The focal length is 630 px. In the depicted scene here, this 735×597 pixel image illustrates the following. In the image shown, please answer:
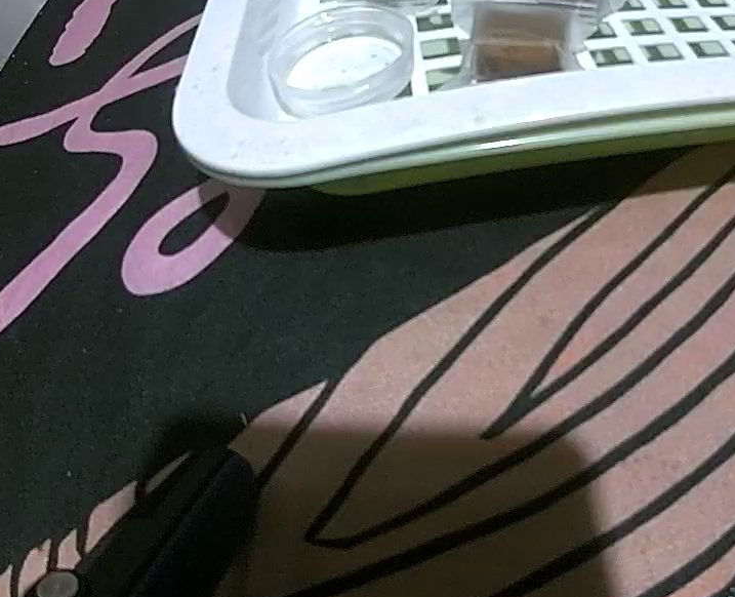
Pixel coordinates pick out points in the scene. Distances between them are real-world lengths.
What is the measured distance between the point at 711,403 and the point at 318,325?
0.282 feet

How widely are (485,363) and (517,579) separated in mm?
45

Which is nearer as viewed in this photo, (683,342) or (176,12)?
(683,342)

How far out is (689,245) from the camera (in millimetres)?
133

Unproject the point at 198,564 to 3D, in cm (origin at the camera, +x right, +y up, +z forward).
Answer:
(-2.9, -4.2, 9.4)

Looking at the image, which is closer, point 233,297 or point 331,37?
point 233,297

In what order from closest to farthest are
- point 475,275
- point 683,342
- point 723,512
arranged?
point 723,512
point 683,342
point 475,275

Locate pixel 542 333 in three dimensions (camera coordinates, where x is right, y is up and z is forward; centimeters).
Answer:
(3.7, -0.8, 12.8)

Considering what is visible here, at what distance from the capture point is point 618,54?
0.159 metres

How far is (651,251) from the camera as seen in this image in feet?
0.440

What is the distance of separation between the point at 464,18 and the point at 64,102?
0.516ft

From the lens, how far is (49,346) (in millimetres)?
153

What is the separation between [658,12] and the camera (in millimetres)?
169

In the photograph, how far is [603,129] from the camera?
11.5cm

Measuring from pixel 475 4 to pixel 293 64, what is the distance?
0.183 feet

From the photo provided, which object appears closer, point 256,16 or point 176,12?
point 256,16

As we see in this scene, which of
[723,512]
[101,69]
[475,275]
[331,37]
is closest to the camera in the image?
[723,512]

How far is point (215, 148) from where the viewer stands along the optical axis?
127 millimetres

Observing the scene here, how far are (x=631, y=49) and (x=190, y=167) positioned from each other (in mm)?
134

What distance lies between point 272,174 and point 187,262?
4.9cm

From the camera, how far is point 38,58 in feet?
0.819

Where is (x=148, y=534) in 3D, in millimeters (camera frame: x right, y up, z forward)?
(-35, -35, 88)

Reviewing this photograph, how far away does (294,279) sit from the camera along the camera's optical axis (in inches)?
5.88
